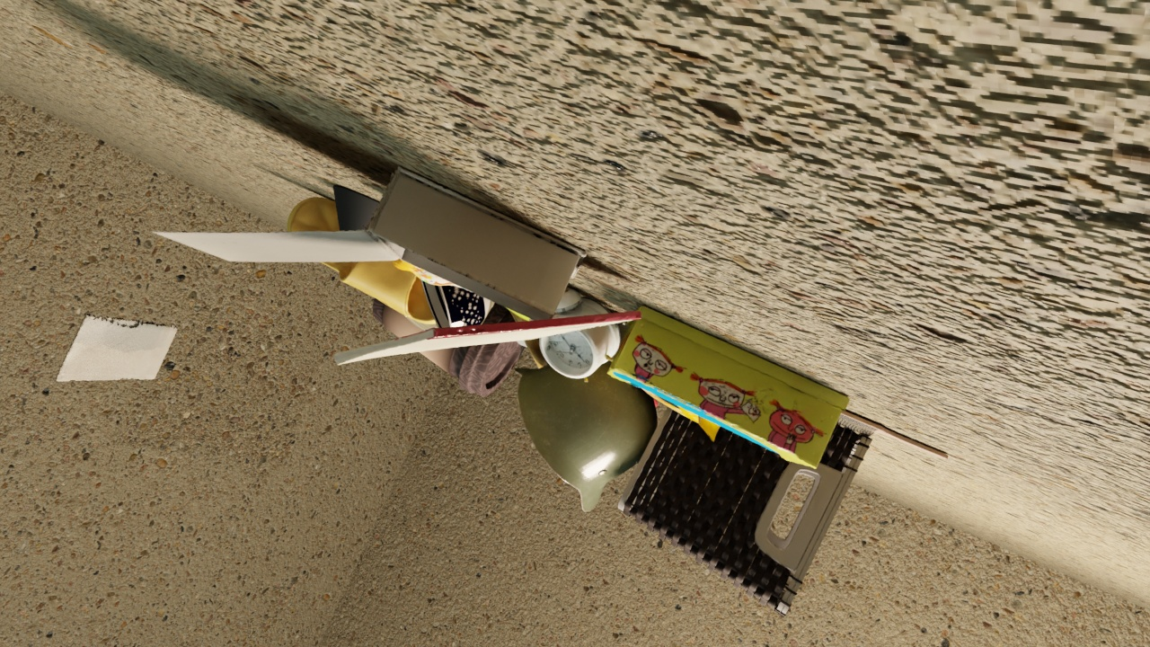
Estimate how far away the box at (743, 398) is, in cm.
83.4
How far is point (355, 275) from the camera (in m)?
1.042
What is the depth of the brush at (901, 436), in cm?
89.4
